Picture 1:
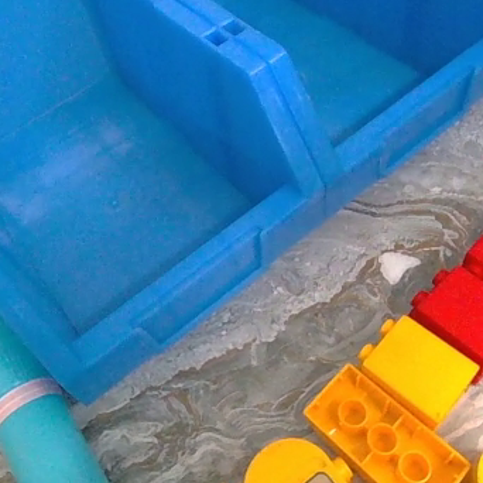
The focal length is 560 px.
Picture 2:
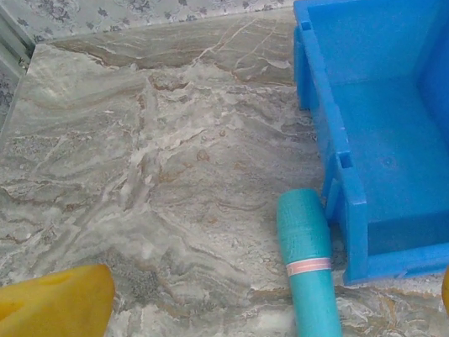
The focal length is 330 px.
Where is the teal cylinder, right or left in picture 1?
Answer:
Left
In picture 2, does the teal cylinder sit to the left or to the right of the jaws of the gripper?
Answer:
Right
